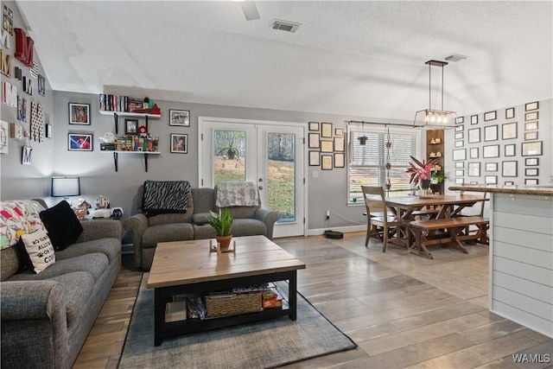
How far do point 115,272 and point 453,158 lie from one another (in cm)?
622

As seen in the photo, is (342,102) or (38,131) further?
(342,102)

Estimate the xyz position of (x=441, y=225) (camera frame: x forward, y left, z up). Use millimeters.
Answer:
(4012, -2292, -563)

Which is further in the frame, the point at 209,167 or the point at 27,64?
the point at 209,167

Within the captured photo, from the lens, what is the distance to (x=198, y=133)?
4.51 metres

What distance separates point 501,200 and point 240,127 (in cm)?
357

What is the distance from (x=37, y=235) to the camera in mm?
2168

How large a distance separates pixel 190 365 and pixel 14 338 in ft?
2.92

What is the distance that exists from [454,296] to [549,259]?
884 millimetres

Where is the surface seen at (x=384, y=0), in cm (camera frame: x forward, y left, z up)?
(263, -99, 167)

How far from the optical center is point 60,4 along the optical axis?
9.48 feet

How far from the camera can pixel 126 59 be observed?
360 centimetres

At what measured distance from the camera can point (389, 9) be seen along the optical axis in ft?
9.07

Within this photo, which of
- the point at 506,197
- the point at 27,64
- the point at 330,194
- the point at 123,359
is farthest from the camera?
the point at 330,194

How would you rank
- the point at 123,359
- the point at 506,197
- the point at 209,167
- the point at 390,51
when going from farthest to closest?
the point at 209,167
the point at 390,51
the point at 506,197
the point at 123,359

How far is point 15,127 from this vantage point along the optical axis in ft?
8.55

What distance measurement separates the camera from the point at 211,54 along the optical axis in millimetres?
3695

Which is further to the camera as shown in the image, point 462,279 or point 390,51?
point 390,51

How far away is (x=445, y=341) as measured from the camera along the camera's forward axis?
1971mm

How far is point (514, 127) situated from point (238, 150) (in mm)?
4687

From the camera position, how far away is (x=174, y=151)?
439cm

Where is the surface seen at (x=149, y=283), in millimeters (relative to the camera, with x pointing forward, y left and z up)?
(1820, 801, -625)

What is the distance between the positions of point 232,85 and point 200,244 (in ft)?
8.34
